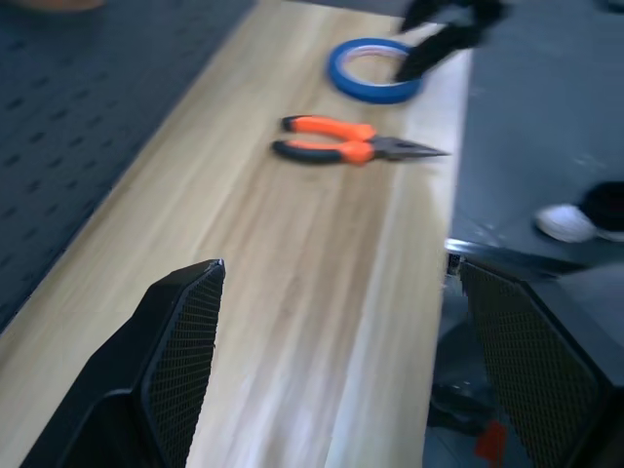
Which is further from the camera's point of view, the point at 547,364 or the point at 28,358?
the point at 28,358

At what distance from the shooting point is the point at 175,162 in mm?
356

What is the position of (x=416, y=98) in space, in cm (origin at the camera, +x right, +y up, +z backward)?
(11.3, 14.8, -41.3)

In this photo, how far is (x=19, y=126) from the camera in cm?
24.2

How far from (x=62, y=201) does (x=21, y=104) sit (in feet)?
0.247

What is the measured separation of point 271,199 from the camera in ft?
1.087

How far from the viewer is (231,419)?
0.233 metres

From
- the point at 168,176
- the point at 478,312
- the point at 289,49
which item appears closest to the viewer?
the point at 478,312

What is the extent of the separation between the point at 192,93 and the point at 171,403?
409 mm

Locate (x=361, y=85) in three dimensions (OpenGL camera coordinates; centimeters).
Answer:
(5.2, 16.0, -40.7)

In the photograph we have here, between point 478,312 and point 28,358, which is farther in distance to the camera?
point 28,358

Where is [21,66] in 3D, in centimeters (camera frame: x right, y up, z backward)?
(-17.8, 10.5, -23.5)

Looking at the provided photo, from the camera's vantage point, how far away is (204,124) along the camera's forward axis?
38.7 centimetres

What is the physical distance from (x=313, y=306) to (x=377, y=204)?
109 mm

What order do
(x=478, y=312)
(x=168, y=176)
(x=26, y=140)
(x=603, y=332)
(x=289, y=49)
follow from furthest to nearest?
(x=289, y=49) > (x=168, y=176) > (x=26, y=140) > (x=478, y=312) > (x=603, y=332)

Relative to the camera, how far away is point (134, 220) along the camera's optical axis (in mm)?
317

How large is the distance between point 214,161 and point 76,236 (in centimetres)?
13.1

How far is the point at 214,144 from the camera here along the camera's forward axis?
1.212ft

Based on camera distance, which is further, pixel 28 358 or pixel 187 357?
pixel 28 358

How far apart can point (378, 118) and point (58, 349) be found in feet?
1.113

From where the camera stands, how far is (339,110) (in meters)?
0.402

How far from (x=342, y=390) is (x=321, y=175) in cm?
18.5

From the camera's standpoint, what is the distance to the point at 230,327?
0.266 metres
